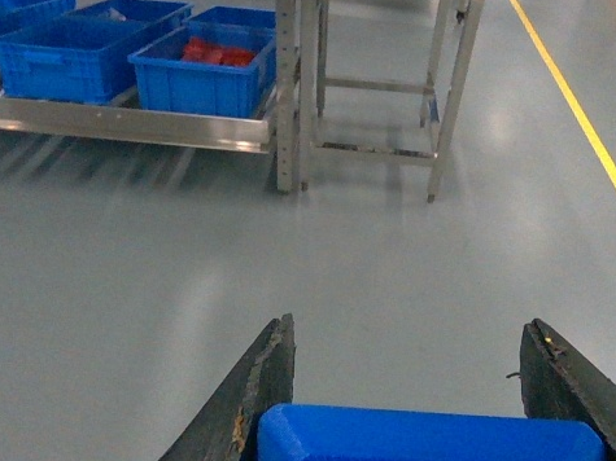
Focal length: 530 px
is pixel (424, 433) nearer to camera compared to pixel (152, 88)
(yes/no) Yes
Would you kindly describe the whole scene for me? The view looks across a smooth grey floor towards metal frames, with blue plastic crates resting at the upper left. A yellow line runs along the floor on the right. At the bottom edge, two dark gripper fingers appear on either side of a blue object.
depth of the point located at (129, 126)
[feet] 5.3 ft
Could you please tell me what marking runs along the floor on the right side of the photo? A straight yellow line
Distance from camera to pixel (29, 9) minus distance to pixel (468, 49): what is it (feet)? 1.5 ft
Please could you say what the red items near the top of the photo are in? The red items are in a blue plastic crate.
